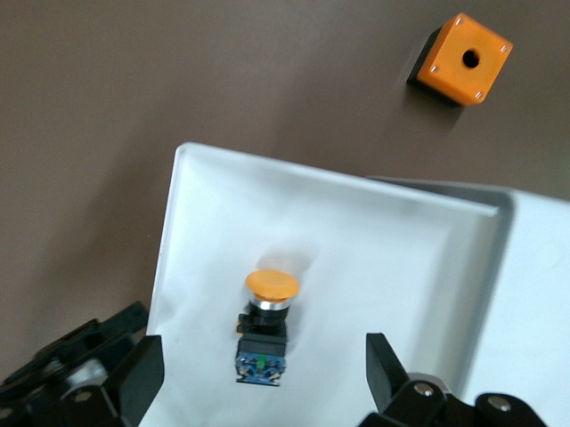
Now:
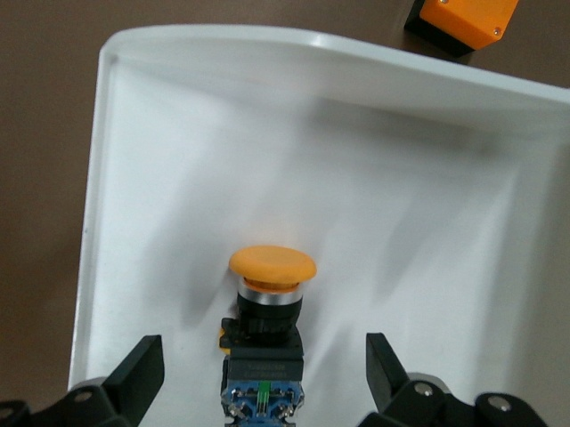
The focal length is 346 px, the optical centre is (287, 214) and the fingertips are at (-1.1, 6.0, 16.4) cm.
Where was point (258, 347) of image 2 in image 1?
[260, 334]
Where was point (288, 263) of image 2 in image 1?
[280, 285]
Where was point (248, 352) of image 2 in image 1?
[253, 336]
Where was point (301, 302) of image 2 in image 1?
[288, 308]
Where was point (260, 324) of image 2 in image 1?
[261, 320]
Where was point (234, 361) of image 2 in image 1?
[244, 341]
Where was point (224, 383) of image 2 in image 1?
[237, 354]
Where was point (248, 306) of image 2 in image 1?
[254, 309]
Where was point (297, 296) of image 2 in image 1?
[285, 305]
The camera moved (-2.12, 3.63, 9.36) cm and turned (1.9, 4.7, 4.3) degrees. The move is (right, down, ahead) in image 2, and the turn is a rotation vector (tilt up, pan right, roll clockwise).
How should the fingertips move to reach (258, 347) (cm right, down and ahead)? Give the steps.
In image 1: (260, 334)
Lens distortion: small
Corrected for the turn = (260, 334) rotated by (-1.9, -4.7, -4.3) degrees = (240, 351)
Parallax in x = 240 - 258 = -18 px
Pixels from centre = 240 - 287 = -47 px
Depth = (focal length * move right - pixels from centre * move ahead) / parallax = (346 * (-2.12) - (-47) * 9.36) / (-18) = (-733.52 - (-439.92)) / (-18) = -293.6 / (-18) = 16.3 cm
Right of the camera = (x - centre x) * depth / focal length = (258 - 287) * 16.3 / 346 = -1.4 cm
Down from the camera = (y - centre y) * depth / focal length = (347 - 214) * 16.3 / 346 = 6.3 cm
From the fingertips = (right, down, depth) - fingertips = (-1.4, 6.3, 16.3) - (-1.1, 6.0, 16.4) = (-0.3, 0.3, -0.1) cm
Between the fingers? yes
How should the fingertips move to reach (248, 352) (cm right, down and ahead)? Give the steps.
In image 1: (253, 336)
Lens distortion: small, but there's too little parallax to triangulate reliably
Depth by eye ≈ 15.4 cm
Right of the camera = (x - centre x) * depth / focal length = (248 - 287) * 15.4 / 346 = -1.7 cm
Down from the camera = (y - centre y) * depth / focal length = (352 - 214) * 15.4 / 346 = 6.1 cm
From the fingertips = (right, down, depth) - fingertips = (-1.7, 6.1, 15.4) - (-1.1, 6.0, 16.4) = (-0.6, 0.1, -1.0) cm
Between the fingers? yes
